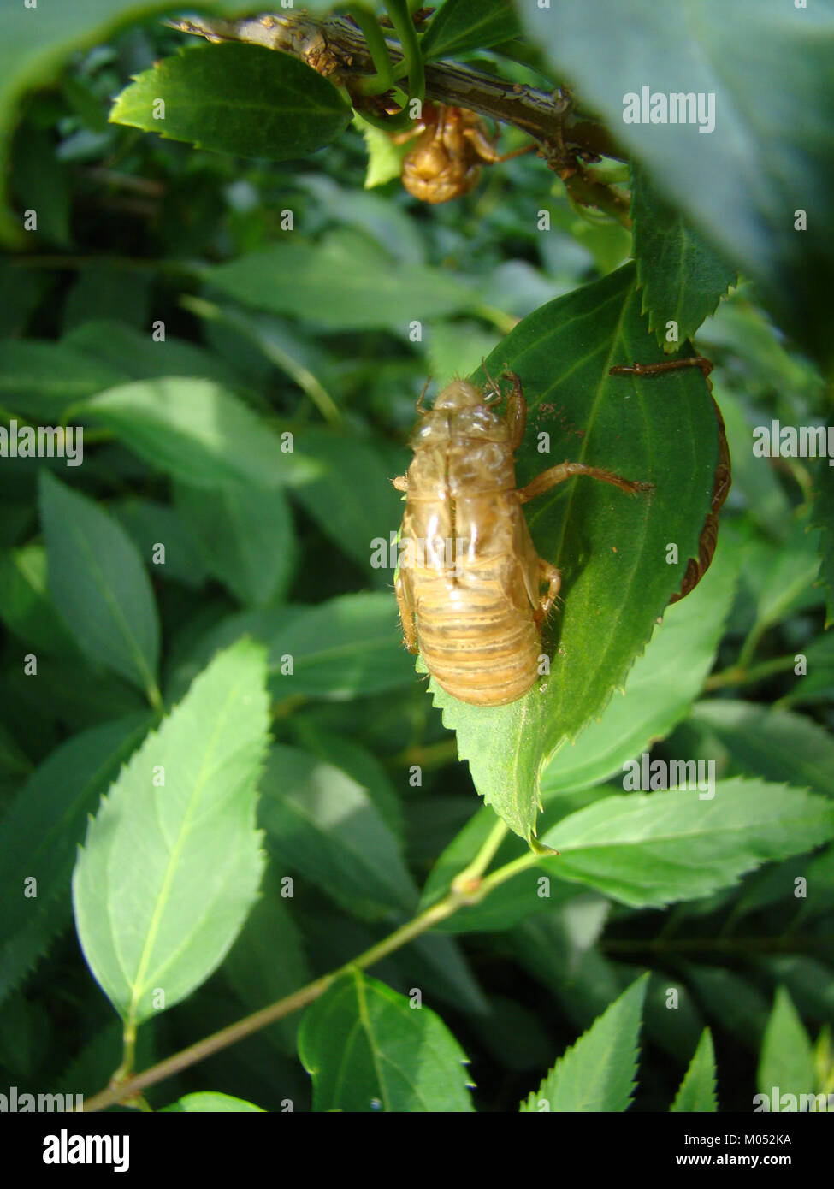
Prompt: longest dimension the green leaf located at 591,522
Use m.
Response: Around 0.051 m, longest side.

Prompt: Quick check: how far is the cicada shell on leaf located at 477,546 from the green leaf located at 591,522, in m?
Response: It's about 0.011 m.

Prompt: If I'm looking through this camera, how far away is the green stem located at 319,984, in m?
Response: Roughly 0.128 m.

